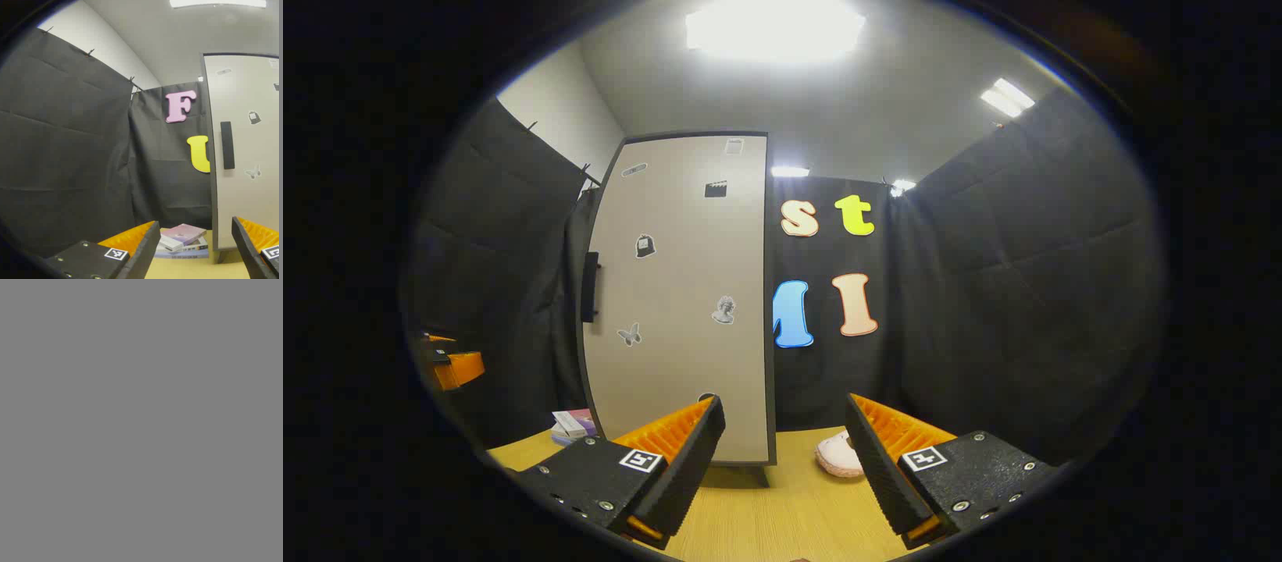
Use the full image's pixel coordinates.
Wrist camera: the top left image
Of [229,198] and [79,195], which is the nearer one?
[229,198]

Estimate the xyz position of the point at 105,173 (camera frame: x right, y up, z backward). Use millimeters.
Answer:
(-236, -240, -930)

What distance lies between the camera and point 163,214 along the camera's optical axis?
0.916 metres

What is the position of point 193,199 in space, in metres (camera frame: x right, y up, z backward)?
(0.337, -0.460, -0.847)

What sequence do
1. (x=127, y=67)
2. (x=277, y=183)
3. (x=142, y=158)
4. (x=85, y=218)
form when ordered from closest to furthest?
(x=277, y=183)
(x=85, y=218)
(x=142, y=158)
(x=127, y=67)

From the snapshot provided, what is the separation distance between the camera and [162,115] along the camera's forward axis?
1.187 meters

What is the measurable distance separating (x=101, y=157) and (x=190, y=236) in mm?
726

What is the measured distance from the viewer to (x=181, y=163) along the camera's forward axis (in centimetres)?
97.2

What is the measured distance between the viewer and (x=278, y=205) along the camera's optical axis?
0.225 meters

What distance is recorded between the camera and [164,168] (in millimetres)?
1006

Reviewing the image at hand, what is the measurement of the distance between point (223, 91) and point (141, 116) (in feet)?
2.969

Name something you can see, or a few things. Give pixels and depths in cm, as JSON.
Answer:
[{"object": "tall pale cabinet", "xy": [265, 147], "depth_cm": 28.0}, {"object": "dark vertical handle", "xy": [227, 145], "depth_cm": 29.4}]

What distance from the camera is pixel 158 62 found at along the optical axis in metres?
2.233

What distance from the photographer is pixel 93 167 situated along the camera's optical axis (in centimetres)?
85.8

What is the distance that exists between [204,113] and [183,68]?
1.858m

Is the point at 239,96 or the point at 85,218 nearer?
the point at 239,96

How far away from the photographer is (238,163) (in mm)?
301

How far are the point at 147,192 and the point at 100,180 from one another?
0.363 metres
